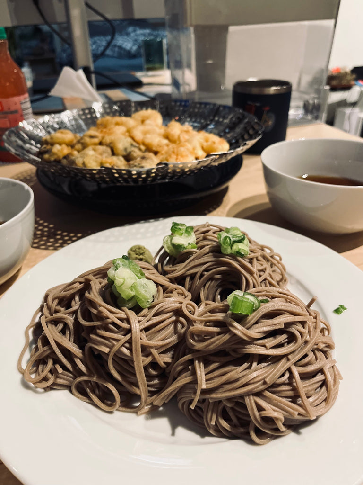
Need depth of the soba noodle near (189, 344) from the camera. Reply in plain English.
The soba noodle near (189, 344) has a depth from the camera of 35.2 centimetres.
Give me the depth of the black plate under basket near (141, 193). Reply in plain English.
The black plate under basket near (141, 193) appears at a camera distance of 49.5 centimetres.
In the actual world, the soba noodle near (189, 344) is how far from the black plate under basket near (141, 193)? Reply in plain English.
Measured point to point, the soba noodle near (189, 344) and the black plate under basket near (141, 193) are 18.8 centimetres apart.
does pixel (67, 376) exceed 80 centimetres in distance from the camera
Nope
